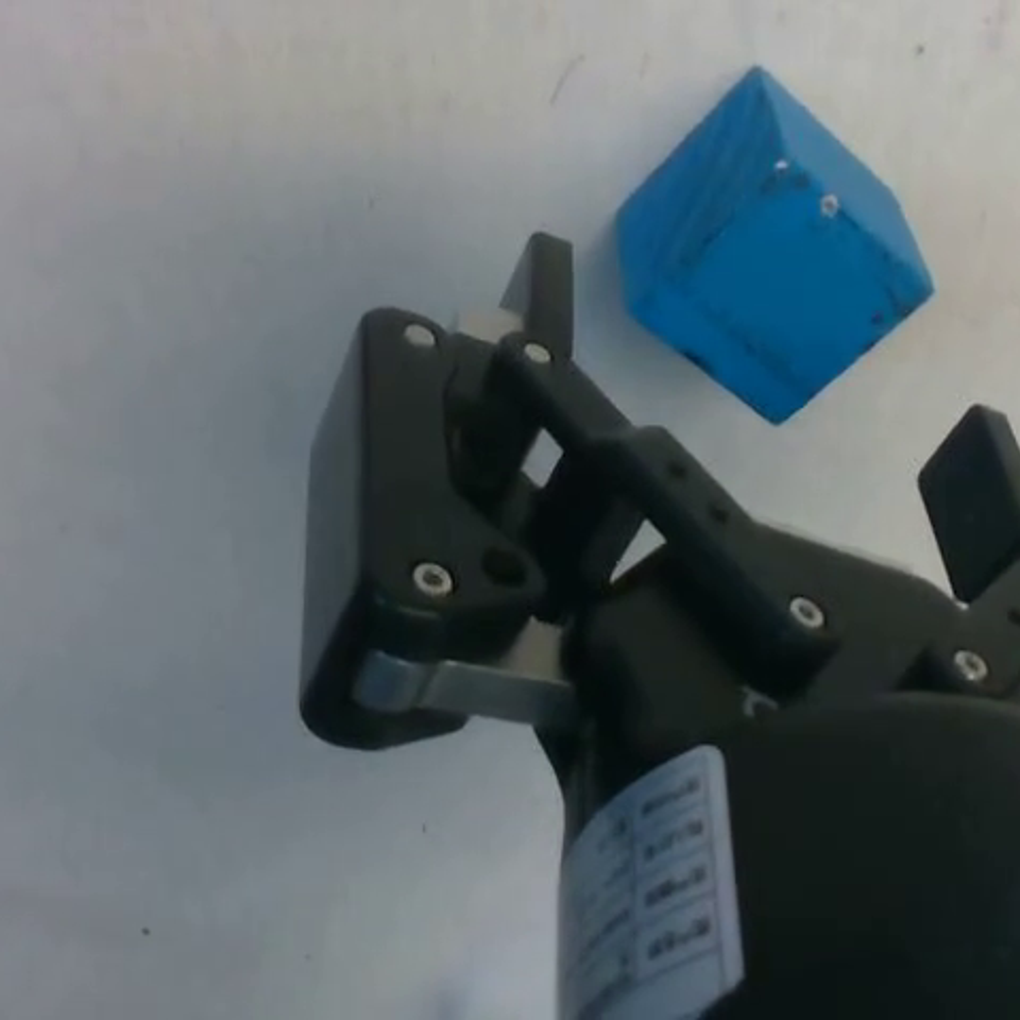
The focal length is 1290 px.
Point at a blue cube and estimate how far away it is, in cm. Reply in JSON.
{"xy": [772, 260], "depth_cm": 27.4}
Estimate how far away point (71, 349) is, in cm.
34.4
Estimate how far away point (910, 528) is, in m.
0.39
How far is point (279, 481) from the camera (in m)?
0.37
